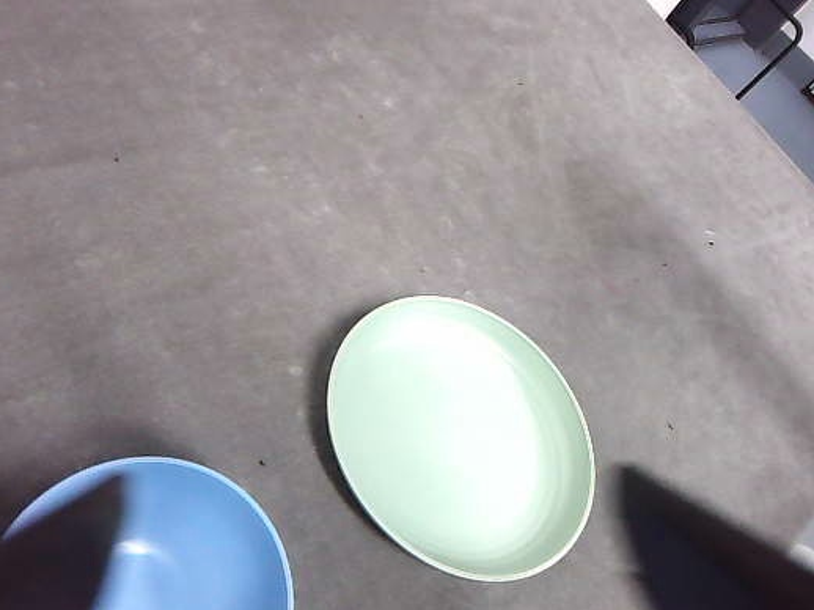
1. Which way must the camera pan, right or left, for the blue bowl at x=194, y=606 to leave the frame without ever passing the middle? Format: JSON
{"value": "right"}
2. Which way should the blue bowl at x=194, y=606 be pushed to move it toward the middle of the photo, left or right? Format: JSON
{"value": "right"}
